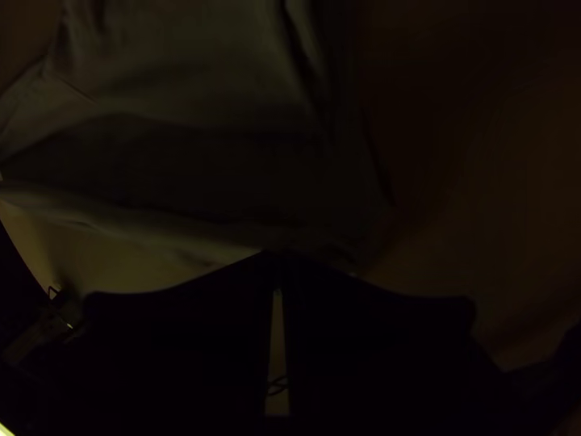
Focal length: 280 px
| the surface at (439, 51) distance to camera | 4.4 inches |
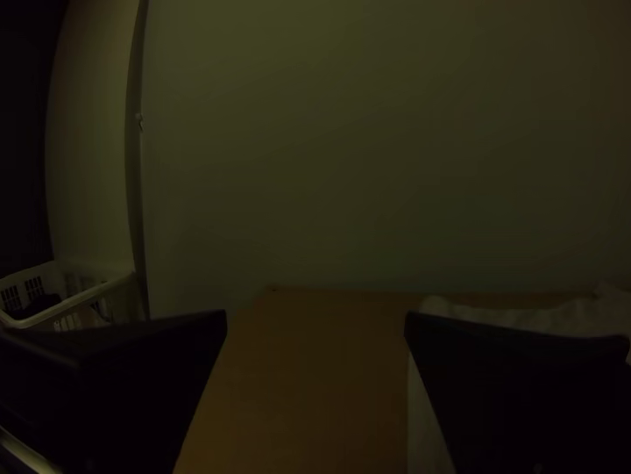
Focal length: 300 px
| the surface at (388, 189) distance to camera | 21.6 inches |
